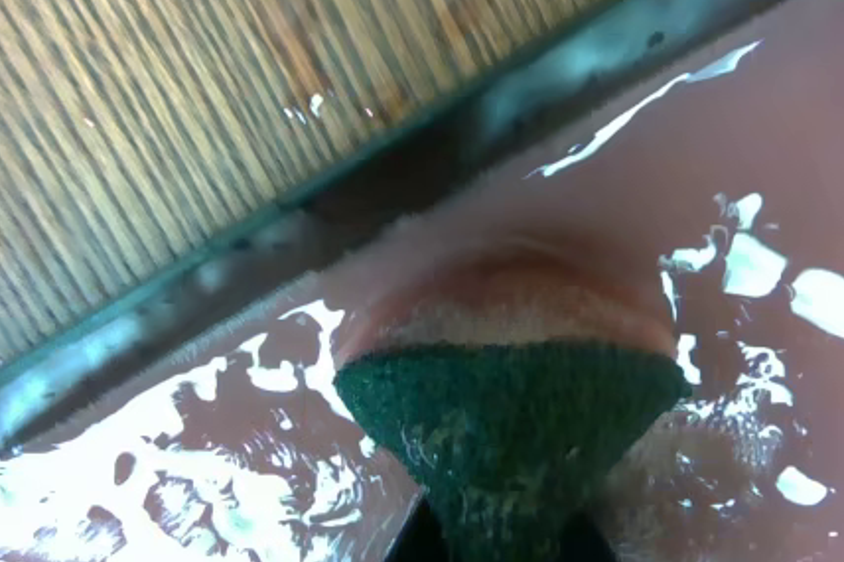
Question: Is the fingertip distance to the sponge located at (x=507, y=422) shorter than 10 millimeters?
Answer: Nope.

